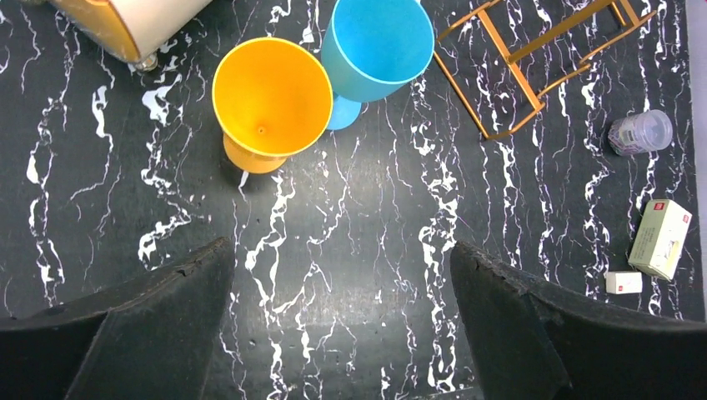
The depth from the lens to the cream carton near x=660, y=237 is 53.7 centimetres.
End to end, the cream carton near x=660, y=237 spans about 11.8 centimetres.
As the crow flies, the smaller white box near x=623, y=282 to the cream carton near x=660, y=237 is 8.8 centimetres.
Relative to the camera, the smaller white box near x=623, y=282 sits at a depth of 53.9 centimetres.
